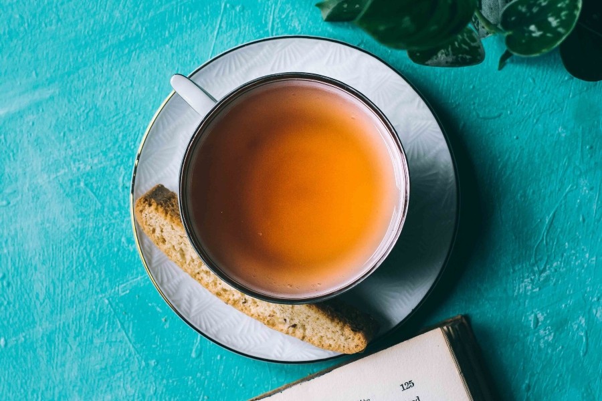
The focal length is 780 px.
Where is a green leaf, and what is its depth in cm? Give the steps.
Position in the image: (452, 52)
Endpoints: (412, 60), (482, 45)
Size in the image = √((482 - 412)² + (60 - 45)²) = 72 px
Real size ≈ 3.0 cm
Depth = focal length × real size / size in the image = 780 × 3.0 / 72 = 32.5 cm
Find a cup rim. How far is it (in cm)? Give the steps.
Position in the image: (194, 148)
Endpoints: (198, 254), (380, 112)
Size in the image = √((380 - 198)² + (254 - 112)²) = 231 px
Real size ≈ 9.6 cm
Depth = focal length × real size / size in the image = 780 × 9.6 / 231 = 32.4 cm
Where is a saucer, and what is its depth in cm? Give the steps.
Position in the image: (414, 236)
Endpoints: (133, 226), (454, 164)
Size in the image = √((454 - 133)² + (226 - 164)²) = 327 px
Real size ≈ 15.3 cm
Depth = focal length × real size / size in the image = 780 × 15.3 / 327 = 36.5 cm
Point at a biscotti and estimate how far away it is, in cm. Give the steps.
Position in the image: (277, 317)
Endpoints: (134, 212), (363, 349)
Size in the image = √((363 - 134)² + (349 - 212)²) = 267 px
Real size ≈ 12.7 cm
Depth = focal length × real size / size in the image = 780 × 12.7 / 267 = 37.1 cm
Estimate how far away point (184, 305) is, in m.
0.37
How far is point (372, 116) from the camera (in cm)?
32.9
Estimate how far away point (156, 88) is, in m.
0.40
